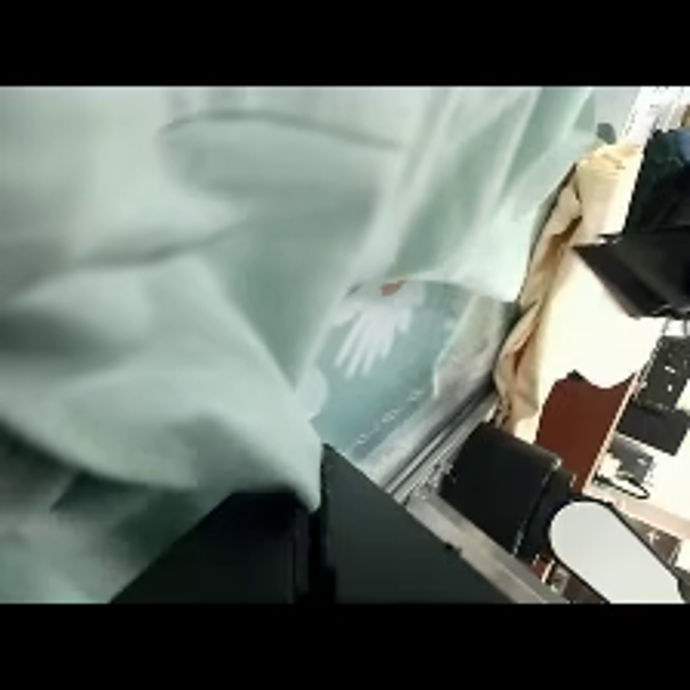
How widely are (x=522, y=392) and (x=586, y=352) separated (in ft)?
0.25

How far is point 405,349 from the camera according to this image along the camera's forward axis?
0.41 meters

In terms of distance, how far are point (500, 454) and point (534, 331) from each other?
108 millimetres

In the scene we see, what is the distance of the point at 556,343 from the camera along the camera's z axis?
627mm

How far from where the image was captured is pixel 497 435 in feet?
2.06

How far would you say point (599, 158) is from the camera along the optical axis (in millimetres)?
573

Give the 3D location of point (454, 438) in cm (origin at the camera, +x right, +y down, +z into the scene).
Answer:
(10.5, 6.5, 58.3)

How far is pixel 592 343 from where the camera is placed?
2.215ft

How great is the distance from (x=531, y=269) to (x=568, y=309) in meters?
0.05

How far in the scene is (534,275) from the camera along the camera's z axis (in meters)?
0.60

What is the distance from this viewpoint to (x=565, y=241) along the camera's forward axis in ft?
1.93

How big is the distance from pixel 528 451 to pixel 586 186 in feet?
0.71

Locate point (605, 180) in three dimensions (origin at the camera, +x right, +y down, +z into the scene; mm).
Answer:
(213, -133, 555)

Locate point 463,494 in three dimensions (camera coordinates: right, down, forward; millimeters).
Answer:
(117, 114, 612)

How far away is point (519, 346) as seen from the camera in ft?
2.07

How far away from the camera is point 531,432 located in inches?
27.32
